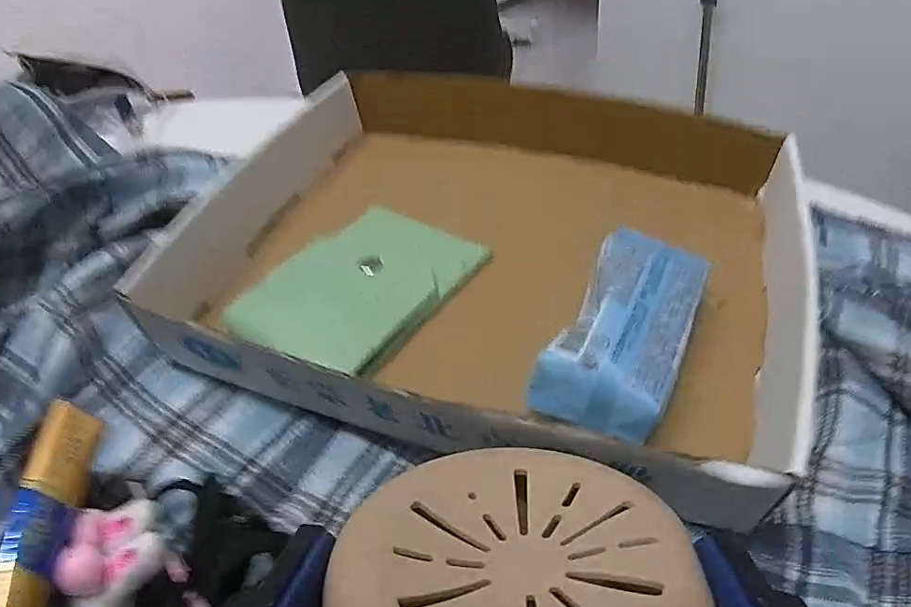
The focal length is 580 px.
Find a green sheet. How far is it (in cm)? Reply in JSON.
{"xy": [354, 288], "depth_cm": 22.1}
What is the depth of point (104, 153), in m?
0.247
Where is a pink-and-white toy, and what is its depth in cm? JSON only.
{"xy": [111, 563], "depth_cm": 13.1}
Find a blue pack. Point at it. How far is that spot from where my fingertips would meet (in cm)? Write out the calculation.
Where the fingertips would meet: pixel (514, 541), depth ≈ 12.9 cm
Blue pack: pixel (630, 330), depth ≈ 17.6 cm
Ahead = object depth - fingertip depth = 17.6 - 12.9 = 4.7 cm
Right of the fingertips ≈ 3.7 cm
Down from the fingertips ≈ -5.3 cm
Total distance = √(ahead² + right² + down²) = √(4.7² + 3.7² + (-5.3)²) = 8.0 cm
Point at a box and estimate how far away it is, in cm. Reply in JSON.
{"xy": [779, 358], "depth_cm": 18.0}
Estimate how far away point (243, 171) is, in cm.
23.0
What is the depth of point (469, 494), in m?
0.123
